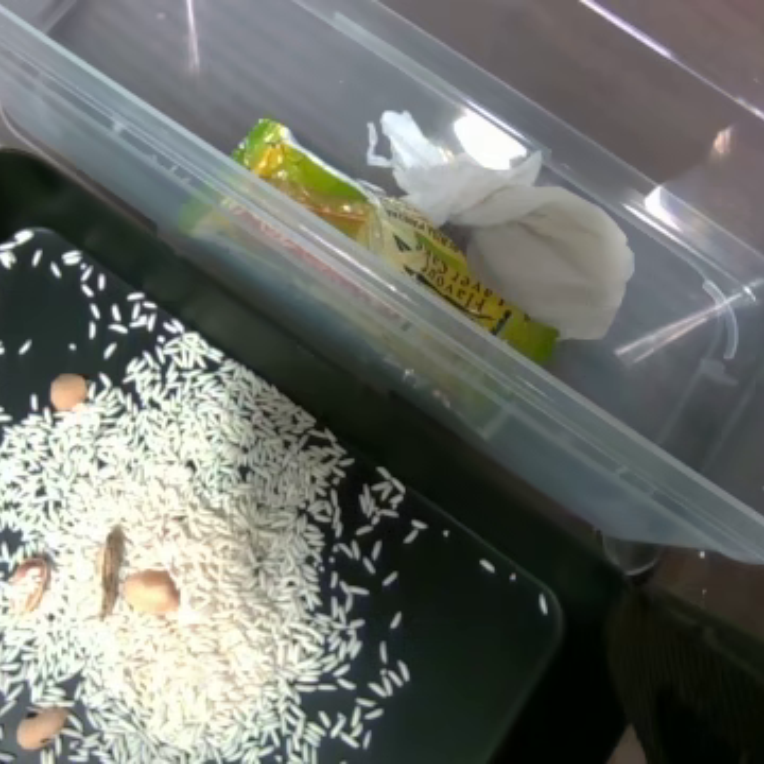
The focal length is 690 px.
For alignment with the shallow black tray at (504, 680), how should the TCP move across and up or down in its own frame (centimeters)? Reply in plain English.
To center the shallow black tray at (504, 680) on the tool axis, the gripper moves 7.6 centimeters to the right and 12.4 centimeters down.
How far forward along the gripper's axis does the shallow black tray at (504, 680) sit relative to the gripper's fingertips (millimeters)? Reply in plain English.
The along-axis distance from the fingertips to the shallow black tray at (504, 680) works out to 97 millimeters.
